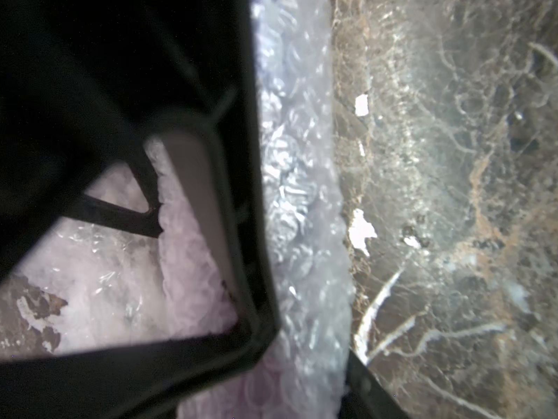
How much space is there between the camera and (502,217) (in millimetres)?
107

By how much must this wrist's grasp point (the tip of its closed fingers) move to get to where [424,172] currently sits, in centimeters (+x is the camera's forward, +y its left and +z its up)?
(1.3, -7.2, 6.5)

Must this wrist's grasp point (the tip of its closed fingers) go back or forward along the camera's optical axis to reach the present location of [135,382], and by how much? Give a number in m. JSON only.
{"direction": "back", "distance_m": 0.060}

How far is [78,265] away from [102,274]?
1.8 centimetres

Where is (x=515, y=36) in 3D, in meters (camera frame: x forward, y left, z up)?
(0.099, -0.089, 0.061)

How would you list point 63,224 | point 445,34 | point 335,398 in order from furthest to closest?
point 63,224 > point 445,34 > point 335,398

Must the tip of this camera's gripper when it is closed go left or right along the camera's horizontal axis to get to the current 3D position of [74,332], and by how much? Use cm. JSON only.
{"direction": "left", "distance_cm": 12.7}

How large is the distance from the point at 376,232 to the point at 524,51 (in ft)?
0.271

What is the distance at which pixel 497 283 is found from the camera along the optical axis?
110mm

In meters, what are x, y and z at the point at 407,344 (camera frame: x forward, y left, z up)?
(0.118, -0.060, -0.060)

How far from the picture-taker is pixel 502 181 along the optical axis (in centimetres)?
10.5

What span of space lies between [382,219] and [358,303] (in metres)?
0.040

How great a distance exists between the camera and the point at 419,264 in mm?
113

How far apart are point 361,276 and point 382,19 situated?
0.105 meters

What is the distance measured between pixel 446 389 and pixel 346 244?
78mm

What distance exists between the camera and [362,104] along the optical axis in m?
0.107

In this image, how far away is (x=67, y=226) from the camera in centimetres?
13.4

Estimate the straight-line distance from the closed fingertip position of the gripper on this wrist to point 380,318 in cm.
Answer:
6.2

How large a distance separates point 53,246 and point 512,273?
0.803ft

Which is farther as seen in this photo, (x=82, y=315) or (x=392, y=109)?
(x=82, y=315)

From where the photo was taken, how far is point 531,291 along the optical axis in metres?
0.109

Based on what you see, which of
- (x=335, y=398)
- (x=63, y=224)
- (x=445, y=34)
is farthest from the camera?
(x=63, y=224)

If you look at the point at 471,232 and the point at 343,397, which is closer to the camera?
the point at 343,397

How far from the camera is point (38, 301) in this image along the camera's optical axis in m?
0.144

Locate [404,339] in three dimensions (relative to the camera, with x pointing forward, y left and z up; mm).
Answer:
(118, -58, -58)

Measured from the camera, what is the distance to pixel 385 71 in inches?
4.12

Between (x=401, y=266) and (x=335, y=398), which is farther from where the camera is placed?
(x=401, y=266)
